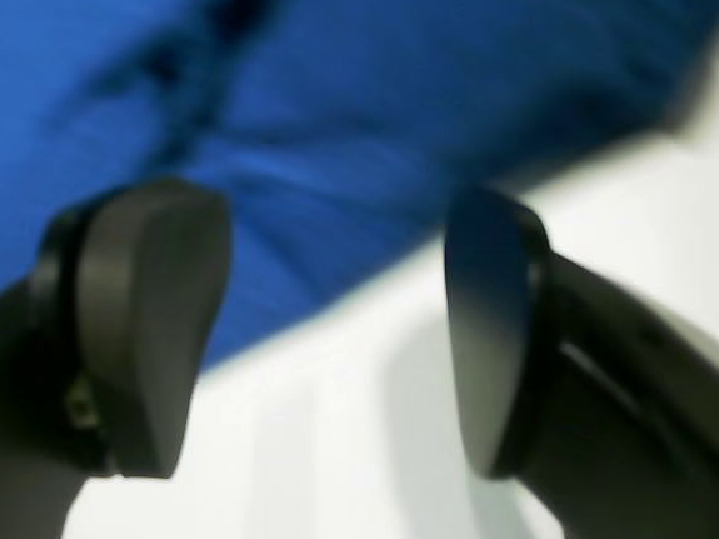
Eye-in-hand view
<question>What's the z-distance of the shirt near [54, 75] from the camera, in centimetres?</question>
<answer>Approx. 28.2 cm</answer>
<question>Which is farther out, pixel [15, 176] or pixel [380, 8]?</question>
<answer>Pixel [15, 176]</answer>
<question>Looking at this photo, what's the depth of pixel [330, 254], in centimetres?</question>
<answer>Approx. 18.3 cm</answer>
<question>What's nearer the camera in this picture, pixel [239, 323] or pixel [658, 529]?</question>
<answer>Pixel [658, 529]</answer>
